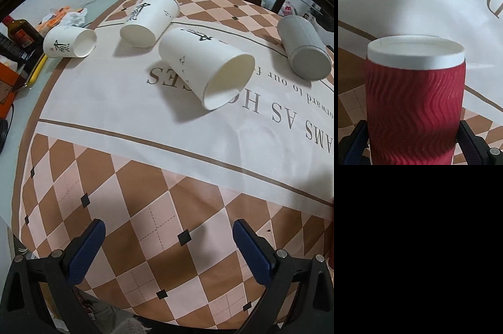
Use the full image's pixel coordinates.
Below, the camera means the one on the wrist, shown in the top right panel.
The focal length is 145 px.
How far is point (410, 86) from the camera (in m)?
0.07
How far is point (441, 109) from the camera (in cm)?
7.8
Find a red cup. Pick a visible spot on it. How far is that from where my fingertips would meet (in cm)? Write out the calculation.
Where the fingertips would meet: pixel (413, 122), depth ~ 12.9 cm
Red cup: pixel (415, 112), depth ~ 7.4 cm
Forward = object depth - fingertip depth = 7.4 - 12.9 = -5.5 cm
Right of the fingertips ~ 0.1 cm
Down from the fingertips ~ -2.1 cm
Distance = sqrt(forward**2 + right**2 + down**2) = sqrt((-5.5)**2 + 0.1**2 + (-2.1)**2) = 5.9 cm
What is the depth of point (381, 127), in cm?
8.2
